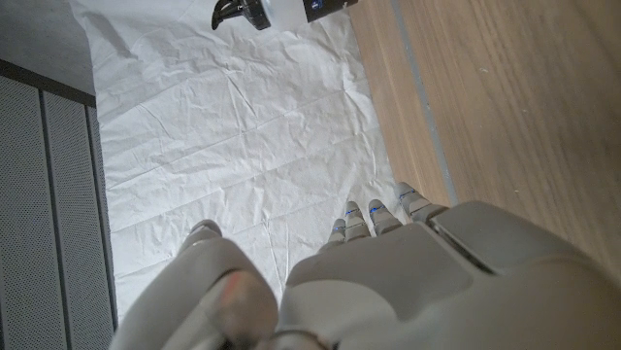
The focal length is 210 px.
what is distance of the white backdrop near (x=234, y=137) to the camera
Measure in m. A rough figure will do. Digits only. 0.59
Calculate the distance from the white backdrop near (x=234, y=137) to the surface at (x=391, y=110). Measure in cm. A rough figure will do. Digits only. 41
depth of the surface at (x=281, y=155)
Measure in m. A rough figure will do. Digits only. 0.56
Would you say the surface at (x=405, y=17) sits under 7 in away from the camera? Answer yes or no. no
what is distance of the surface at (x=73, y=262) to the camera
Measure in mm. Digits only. 1089
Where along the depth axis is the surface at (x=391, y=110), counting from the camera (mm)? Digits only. 399
